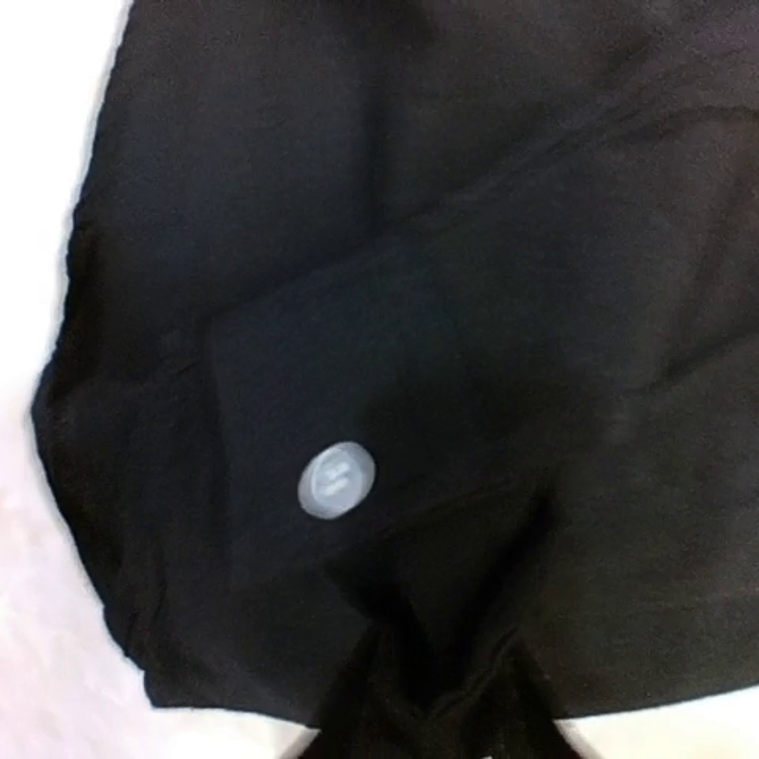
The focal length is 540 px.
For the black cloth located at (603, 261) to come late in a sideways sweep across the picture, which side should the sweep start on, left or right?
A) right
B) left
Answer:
B) left
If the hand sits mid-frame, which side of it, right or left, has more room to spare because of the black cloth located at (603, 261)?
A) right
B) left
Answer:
B) left
